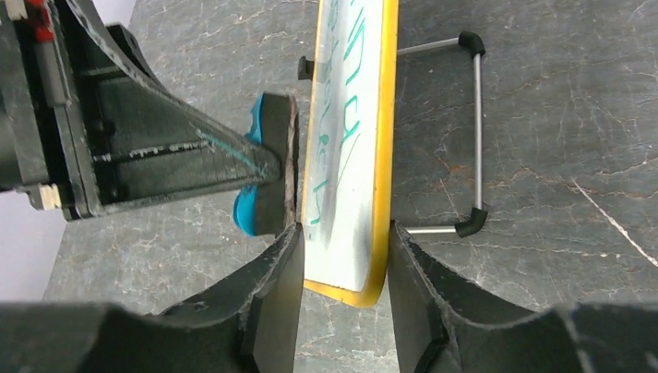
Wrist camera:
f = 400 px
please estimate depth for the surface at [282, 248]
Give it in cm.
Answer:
11 cm
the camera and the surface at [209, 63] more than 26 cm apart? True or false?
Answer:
True
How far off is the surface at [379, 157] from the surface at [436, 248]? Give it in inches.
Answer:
7 in
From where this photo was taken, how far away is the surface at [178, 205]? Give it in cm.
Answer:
49 cm
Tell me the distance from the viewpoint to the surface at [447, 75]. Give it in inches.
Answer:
12 in
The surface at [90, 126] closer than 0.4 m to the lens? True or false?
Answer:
True
